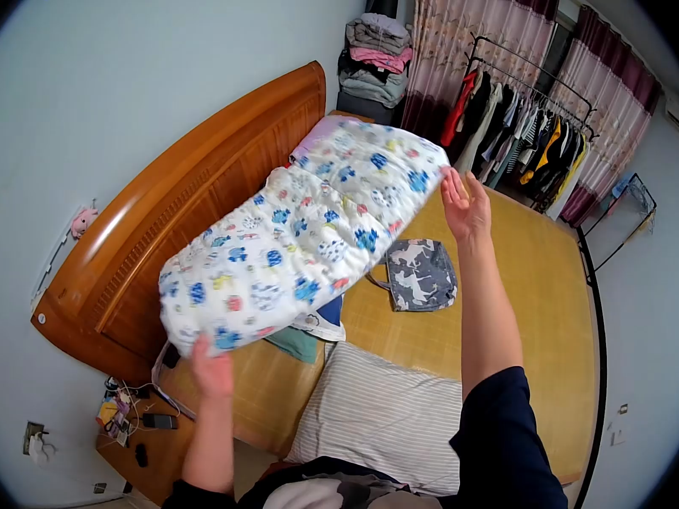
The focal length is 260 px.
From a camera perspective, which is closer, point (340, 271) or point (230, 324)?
point (230, 324)

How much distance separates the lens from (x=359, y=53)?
5.072 ft

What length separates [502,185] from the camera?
1.982m

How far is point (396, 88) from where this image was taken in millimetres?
1760

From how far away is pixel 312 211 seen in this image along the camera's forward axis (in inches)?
18.30

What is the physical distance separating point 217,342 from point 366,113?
85.54 inches

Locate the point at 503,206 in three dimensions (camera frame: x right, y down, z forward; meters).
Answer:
(0.978, -0.283, 1.314)

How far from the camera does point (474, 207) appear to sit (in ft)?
1.213

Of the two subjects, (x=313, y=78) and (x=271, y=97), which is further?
(x=313, y=78)

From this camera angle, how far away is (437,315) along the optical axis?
3.194ft

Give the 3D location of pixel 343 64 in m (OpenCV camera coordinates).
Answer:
(0.044, -1.489, 1.650)

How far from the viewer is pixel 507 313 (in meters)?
0.298

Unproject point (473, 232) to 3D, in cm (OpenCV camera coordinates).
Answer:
(20.8, -3.4, 36.6)

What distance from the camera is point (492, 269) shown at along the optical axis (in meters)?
0.341

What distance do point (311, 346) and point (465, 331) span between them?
59.5 centimetres

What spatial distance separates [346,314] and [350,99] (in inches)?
71.58

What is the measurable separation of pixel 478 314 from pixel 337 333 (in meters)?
0.603

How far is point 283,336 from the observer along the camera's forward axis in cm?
81.4

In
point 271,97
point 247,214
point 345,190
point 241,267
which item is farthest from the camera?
point 271,97

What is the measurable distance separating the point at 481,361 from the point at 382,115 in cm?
219.8

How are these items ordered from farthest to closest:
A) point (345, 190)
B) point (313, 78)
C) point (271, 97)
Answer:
point (313, 78), point (271, 97), point (345, 190)

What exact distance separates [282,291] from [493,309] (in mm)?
295

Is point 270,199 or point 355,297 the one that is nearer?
point 270,199
